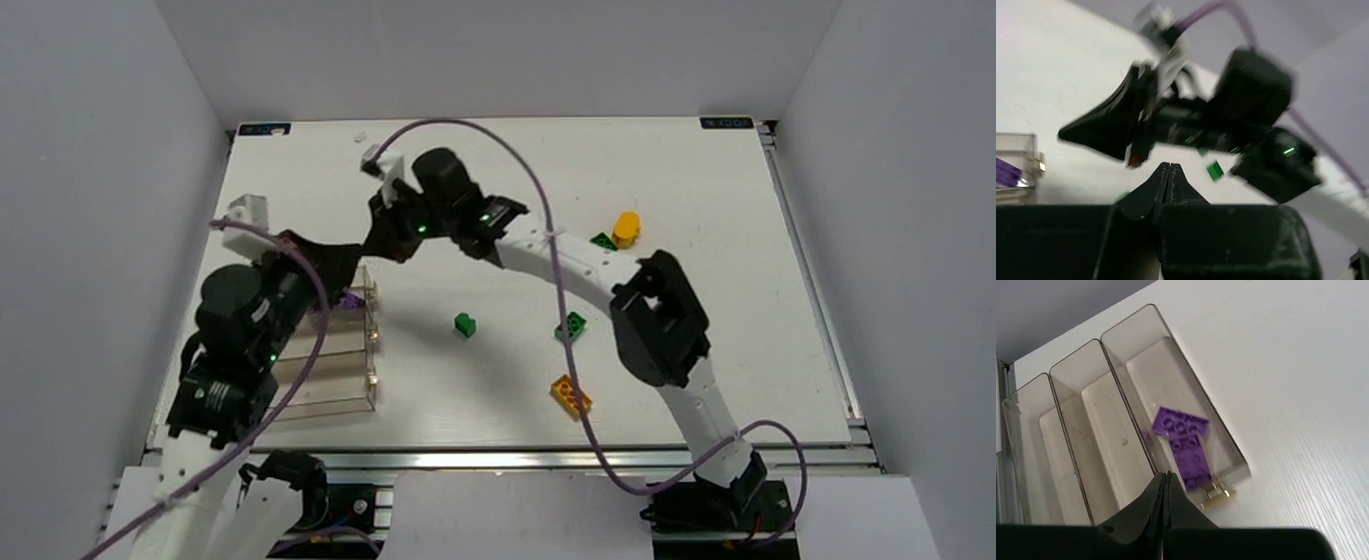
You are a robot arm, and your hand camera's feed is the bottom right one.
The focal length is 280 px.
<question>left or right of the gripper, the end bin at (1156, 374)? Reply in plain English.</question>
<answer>That's left.</answer>
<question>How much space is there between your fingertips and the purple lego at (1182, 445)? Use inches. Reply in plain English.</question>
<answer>I estimate 5.2 inches.</answer>
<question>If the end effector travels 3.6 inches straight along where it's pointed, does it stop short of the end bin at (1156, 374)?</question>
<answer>yes</answer>
